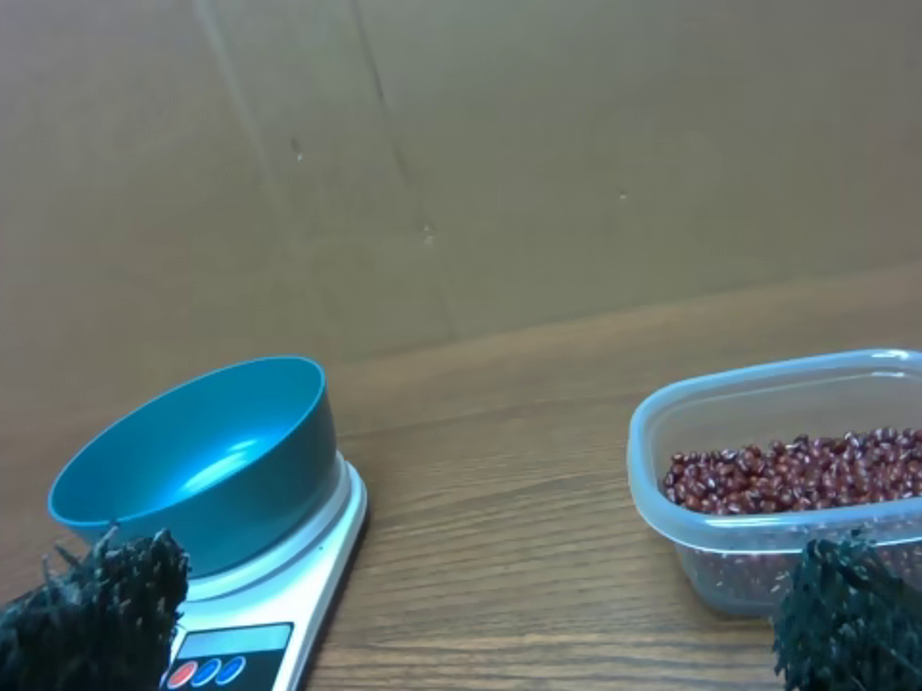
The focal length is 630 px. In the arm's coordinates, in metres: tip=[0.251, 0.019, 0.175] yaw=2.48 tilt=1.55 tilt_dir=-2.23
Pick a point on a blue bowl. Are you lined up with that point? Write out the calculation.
Blue bowl: pixel (187, 450)
Going straight down, the gripper lands: below the picture
Offset right in the picture: about -0.259 m
Offset up in the picture: about 0.294 m
Picture right, in the arm's axes = (cos(yaw), sin(yaw)) = (cos(2.48), sin(2.48)) = (-0.789, 0.614)
Picture up, in the arm's axes = (-sin(yaw), cos(yaw)) = (-0.614, -0.789)
Move = offset right * picture right + offset up * picture up = -0.259 * (-0.789, 0.614) + 0.294 * (-0.614, -0.789) = (0.024, -0.391) m
Goal = tip + move = (0.251, 0.019) + (0.024, -0.391) = (0.275, -0.372) m
Distance to move = sqrt(0.024^2 + (-0.391)^2) = 0.392 m
Lined up (within 0.02 m)? 0.392 >= 0.02, so no
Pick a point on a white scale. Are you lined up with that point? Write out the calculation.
White scale: pixel (256, 607)
Going straight down, the gripper lands: below the picture
Offset right in the picture: about -0.179 m
Offset up in the picture: about 0.174 m
Picture right, in the arm's axes = (cos(yaw), sin(yaw)) = (cos(2.48), sin(2.48)) = (-0.789, 0.614)
Picture up, in the arm's axes = (-sin(yaw), cos(yaw)) = (-0.614, -0.789)
Move = offset right * picture right + offset up * picture up = -0.179 * (-0.789, 0.614) + 0.174 * (-0.614, -0.789) = (0.034, -0.247) m
Goal = tip + move = (0.251, 0.019) + (0.034, -0.247) = (0.285, -0.228) m
Distance to move = sqrt(0.034^2 + (-0.247)^2) = 0.249 m
Lined up (within 0.02 m)? 0.249 >= 0.02, so no
